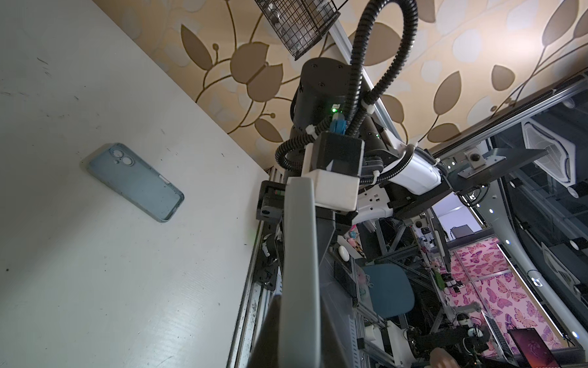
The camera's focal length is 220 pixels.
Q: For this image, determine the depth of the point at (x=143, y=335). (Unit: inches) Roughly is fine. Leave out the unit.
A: 13
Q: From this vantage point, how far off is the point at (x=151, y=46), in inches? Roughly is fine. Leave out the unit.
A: 24
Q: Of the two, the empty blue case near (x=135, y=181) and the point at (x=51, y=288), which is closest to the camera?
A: point at (x=51, y=288)
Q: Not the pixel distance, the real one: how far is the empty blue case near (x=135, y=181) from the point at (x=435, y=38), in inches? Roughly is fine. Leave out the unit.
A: 29
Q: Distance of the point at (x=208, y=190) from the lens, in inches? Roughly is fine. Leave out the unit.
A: 21
